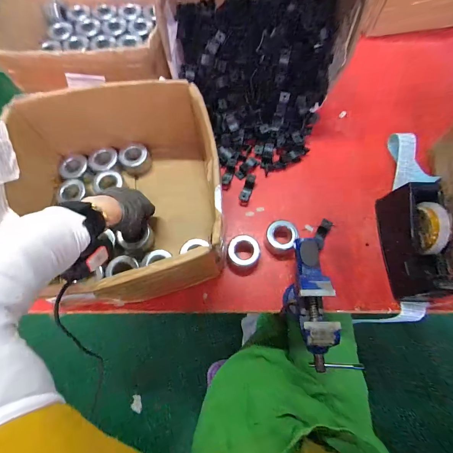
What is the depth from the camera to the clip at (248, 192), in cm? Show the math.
Opposite edges: (253, 174), (241, 205)
Actual size parallel to the image plane ≈ 7.2 cm
Apparent size = √((253 - 241)² + (205 - 174)²) = 33 px
Focal length ≈ 250 px
Distance = focal length · actual size / apparent size = 250 · 7.2 / 33 = 54.5 cm
